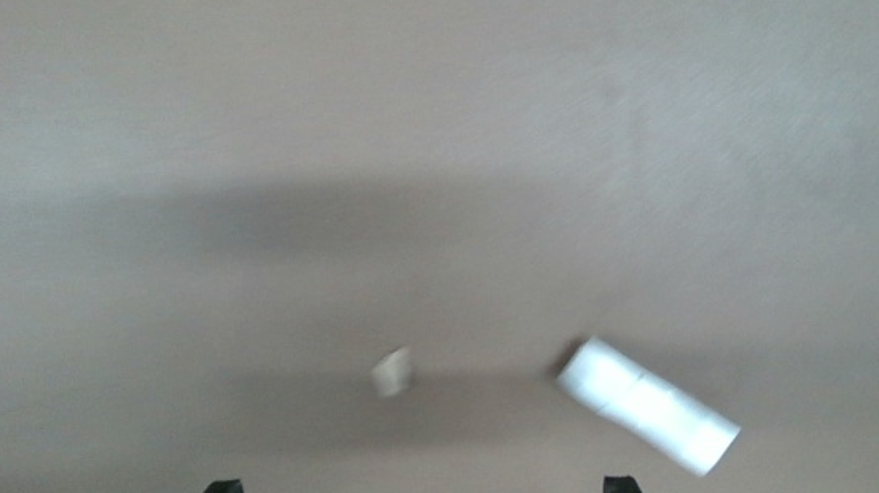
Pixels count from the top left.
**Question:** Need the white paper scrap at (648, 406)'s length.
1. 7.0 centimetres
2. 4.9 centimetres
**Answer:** 1

